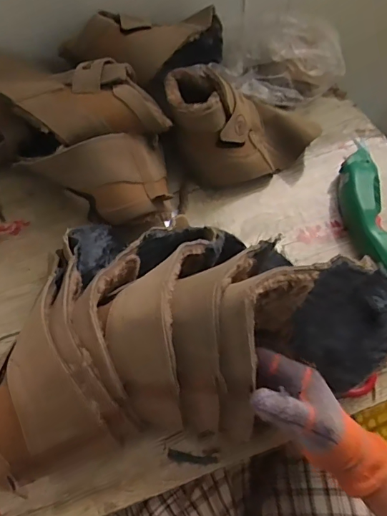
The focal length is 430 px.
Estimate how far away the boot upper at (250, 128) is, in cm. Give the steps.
Opposite edges: (173, 128), (320, 128)
Actual span ~ 20.8 cm
Span in the image = 320 - 173 = 147 px
Distance = focal length * actual span / span in the image = 430 * 20.8 / 147 = 60.8 cm
